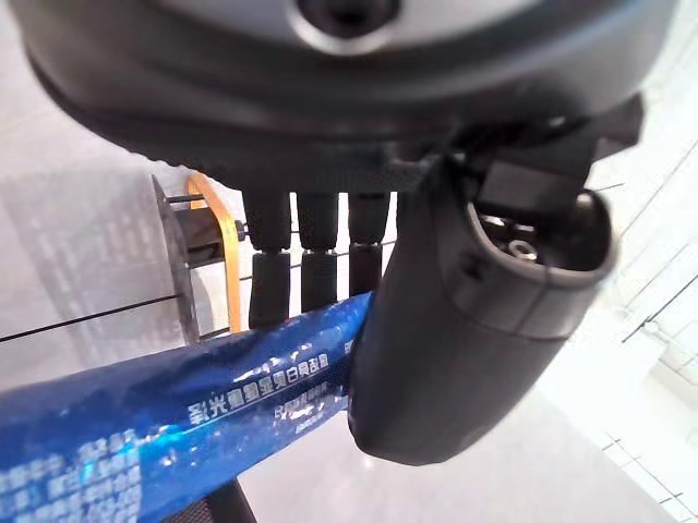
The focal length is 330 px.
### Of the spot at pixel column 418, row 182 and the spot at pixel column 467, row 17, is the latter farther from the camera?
No.

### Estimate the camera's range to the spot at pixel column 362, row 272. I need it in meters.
Around 0.143 m.

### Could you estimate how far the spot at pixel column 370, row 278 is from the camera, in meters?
Around 0.143 m.

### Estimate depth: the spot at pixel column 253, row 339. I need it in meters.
Around 0.094 m.

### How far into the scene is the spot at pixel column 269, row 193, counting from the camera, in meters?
Around 0.119 m.

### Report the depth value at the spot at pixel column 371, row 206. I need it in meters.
Around 0.127 m.

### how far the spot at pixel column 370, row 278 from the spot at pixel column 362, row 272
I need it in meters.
Around 0.004 m.

